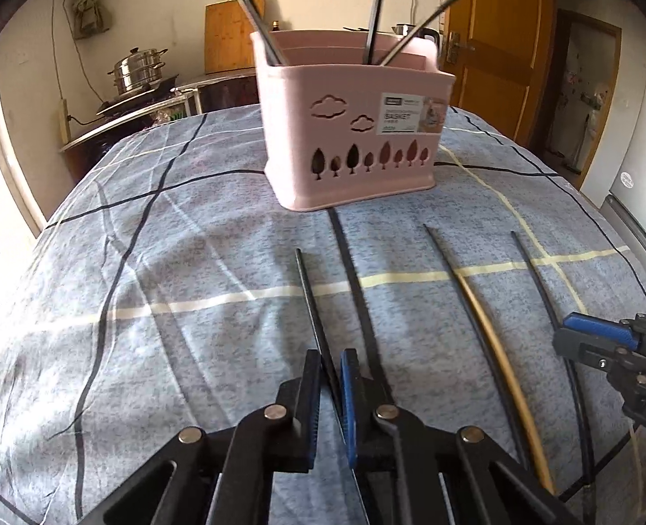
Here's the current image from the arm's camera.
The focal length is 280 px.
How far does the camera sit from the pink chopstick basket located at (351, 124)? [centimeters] ~17.6 cm
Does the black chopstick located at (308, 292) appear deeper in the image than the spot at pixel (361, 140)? no
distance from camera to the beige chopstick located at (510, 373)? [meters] ~0.112 m
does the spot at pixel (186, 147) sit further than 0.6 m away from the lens no
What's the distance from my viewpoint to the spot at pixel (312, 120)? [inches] ~6.5 in
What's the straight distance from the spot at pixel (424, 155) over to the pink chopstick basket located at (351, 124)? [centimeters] ~8.1 cm
